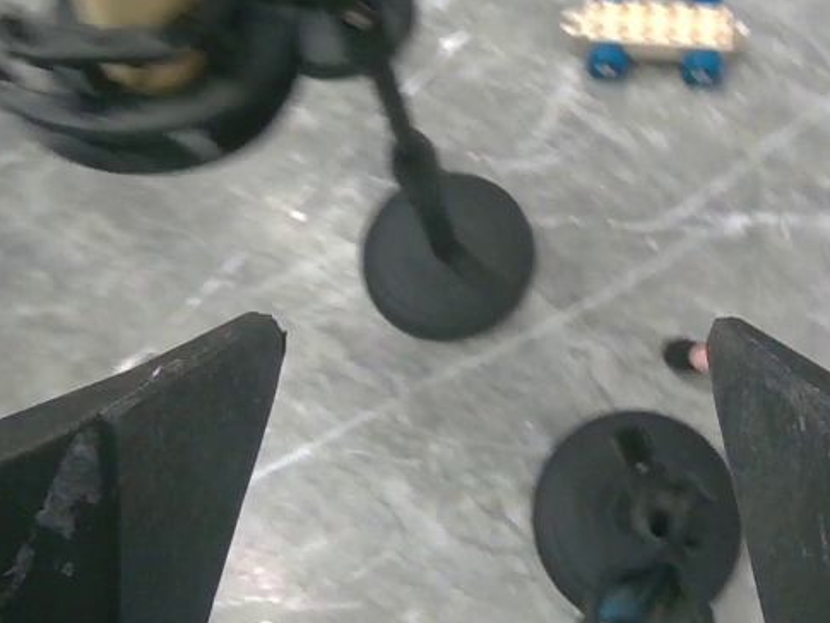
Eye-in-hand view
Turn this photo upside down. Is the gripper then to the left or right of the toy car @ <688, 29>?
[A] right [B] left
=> A
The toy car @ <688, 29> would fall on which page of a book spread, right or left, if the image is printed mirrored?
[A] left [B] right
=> A
